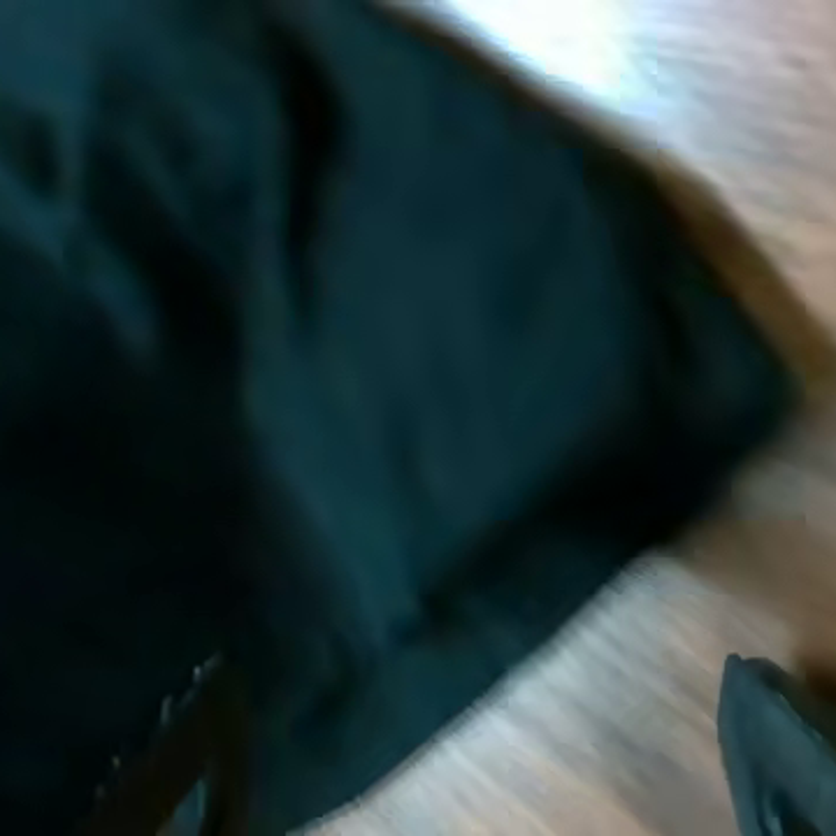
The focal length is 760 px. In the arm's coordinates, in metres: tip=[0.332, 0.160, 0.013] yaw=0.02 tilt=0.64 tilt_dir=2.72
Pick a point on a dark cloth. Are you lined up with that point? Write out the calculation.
Dark cloth: at (268, 363)
Going straight down, the gripper lands at: (595, 618)
Offset right in the picture ≈ -0.062 m
Offset up in the picture ≈ 0.036 m
Picture right, in the arm's axes = (cos(yaw), sin(yaw)) = (cos(0.02), sin(0.02)) = (1.000, 0.020)
Picture up, in the arm's axes = (-sin(yaw), cos(yaw)) = (-0.020, 1.000)
Move = offset right × picture right + offset up × picture up = -0.062 × (1.000, 0.020) + 0.036 × (-0.020, 1.000) = (-0.063, 0.035) m
New position = tip + move = (0.332, 0.160) + (-0.063, 0.035) = (0.269, 0.195) m
Distance to move = √((-0.063)² + 0.035²) = 0.072 m
Lined up (within 0.02 m)? 0.072 ≥ 0.02, so no
